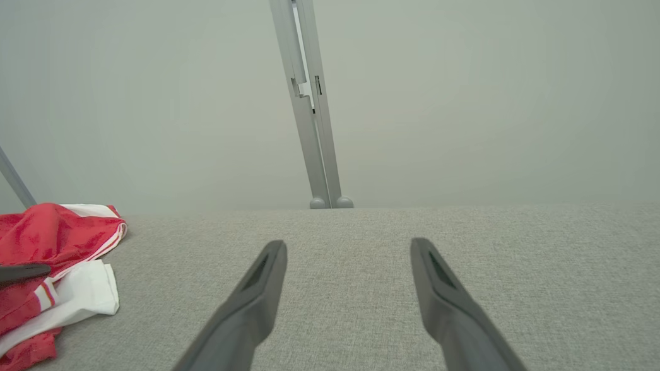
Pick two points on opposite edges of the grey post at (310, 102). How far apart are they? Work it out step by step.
True span ≈ 7.6 cm
Edge pixels: (292, 106), (327, 99)
Span in the image = √((327 - 292)² + (106 - 99)²) = 36 px
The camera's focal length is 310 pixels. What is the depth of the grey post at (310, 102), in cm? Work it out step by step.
Depth = focal length · true span / span in the image = 310 · 7.6 / 36 = 65.4 cm
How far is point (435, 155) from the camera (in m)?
0.631
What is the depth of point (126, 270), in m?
0.342
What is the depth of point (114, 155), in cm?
83.4
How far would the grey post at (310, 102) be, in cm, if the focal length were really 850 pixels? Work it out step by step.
Depth = focal length · true span / span in the image = 850 · 7.6 / 36 = 179.4 cm
